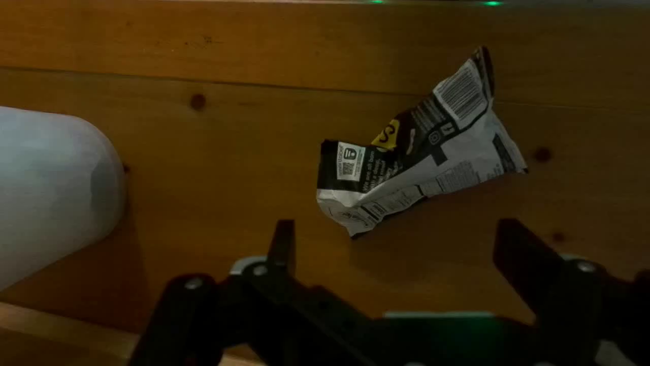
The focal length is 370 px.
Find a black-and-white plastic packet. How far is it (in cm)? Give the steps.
Location: (443, 148)
Edges: (317, 179), (494, 113)
Apparent size = √((494 − 317)² + (179 − 113)²) = 189 px
Actual size ≈ 14.9 cm
Distance = focal length × actual size ÷ apparent size = 370 × 14.9 ÷ 189 = 29.2 cm
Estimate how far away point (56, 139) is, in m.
0.362
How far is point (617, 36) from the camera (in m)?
0.306
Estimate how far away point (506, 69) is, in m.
0.329
